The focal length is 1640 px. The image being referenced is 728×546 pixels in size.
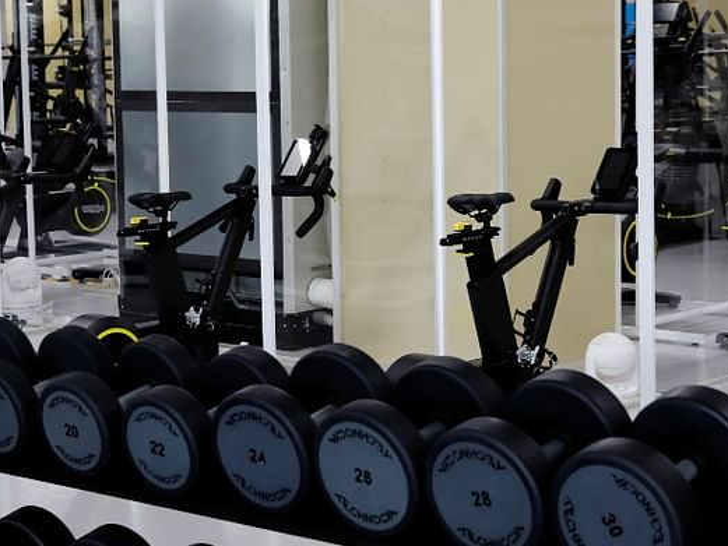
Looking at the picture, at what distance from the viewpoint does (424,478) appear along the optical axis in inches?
91.2

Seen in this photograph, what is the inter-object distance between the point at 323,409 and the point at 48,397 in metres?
0.52

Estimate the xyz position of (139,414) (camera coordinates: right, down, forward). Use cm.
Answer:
(-36, 23, 263)

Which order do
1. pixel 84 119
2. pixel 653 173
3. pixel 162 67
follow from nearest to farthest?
pixel 653 173 < pixel 162 67 < pixel 84 119

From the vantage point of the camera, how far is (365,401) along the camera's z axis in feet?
7.85

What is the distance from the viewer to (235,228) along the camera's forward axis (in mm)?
6483

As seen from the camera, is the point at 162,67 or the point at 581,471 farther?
the point at 162,67

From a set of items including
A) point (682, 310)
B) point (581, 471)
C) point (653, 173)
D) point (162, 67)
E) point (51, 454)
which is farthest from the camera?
point (162, 67)

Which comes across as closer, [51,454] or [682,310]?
[51,454]

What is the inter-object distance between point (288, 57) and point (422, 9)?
2.80 ft

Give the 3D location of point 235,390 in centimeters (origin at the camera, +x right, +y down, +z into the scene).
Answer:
(-22, 20, 283)

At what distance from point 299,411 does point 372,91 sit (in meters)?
3.90

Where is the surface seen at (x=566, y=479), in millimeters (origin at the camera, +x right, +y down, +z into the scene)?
(264, 271, 2157)

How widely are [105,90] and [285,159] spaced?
3.12m

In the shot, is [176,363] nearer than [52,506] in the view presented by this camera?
Yes

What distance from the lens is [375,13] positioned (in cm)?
613

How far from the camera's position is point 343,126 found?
6.49m

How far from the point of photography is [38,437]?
2859 millimetres

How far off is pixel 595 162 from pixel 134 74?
2.19m

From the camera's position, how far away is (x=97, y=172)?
9.61 m

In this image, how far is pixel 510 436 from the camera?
2.22 metres

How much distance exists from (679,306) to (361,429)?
138 inches

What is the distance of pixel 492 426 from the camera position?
7.32ft
